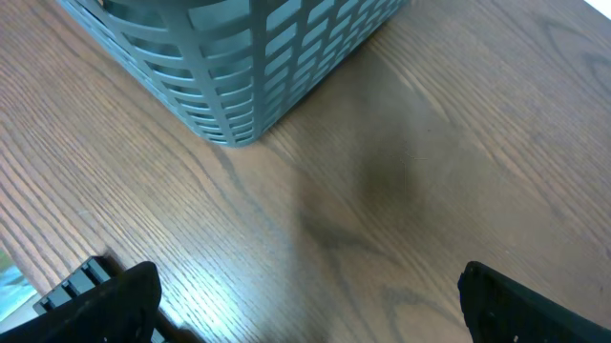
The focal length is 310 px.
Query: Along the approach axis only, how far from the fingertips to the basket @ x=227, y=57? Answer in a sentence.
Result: The approach depth from the fingertips to the basket @ x=227, y=57 is about 9.7 cm.
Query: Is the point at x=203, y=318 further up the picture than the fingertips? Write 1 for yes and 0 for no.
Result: 0.
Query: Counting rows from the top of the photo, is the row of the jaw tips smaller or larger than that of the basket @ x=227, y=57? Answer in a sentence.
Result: The row number is larger for the jaw tips.
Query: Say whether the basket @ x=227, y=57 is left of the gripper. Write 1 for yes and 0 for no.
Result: 1
